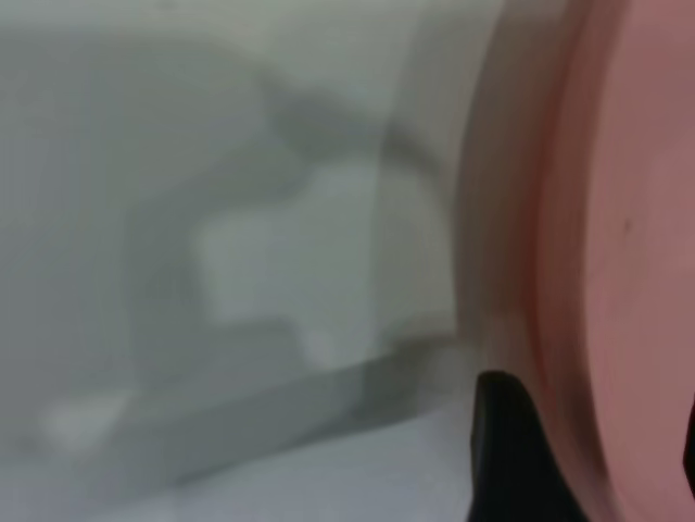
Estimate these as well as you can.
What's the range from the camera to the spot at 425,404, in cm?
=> 14.0 cm
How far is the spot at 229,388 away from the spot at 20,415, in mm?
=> 33 mm
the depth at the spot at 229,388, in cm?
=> 11.9 cm
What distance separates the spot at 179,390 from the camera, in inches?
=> 4.5 in
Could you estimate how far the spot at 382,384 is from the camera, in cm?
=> 13.4 cm
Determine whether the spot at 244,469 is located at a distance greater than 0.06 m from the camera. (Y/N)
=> Y
